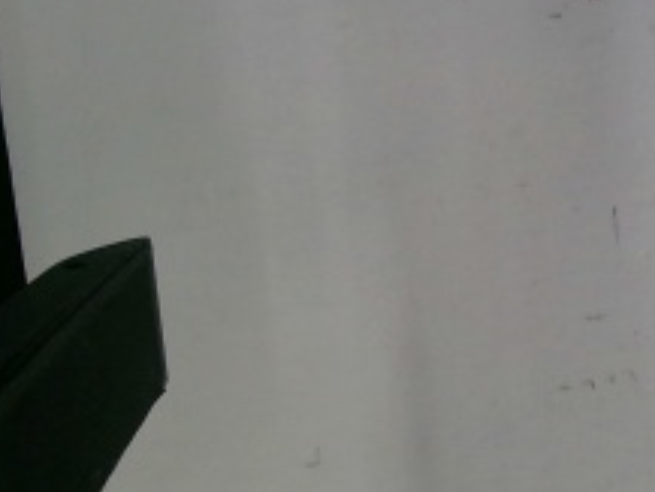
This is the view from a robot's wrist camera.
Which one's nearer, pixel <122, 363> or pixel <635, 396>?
Pixel <122, 363>.
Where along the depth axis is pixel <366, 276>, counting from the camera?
~268 mm.
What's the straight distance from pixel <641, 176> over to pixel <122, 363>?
~238 mm.
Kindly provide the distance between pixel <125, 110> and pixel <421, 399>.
~167 mm.
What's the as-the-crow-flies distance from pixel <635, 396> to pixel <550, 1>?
~170 mm.
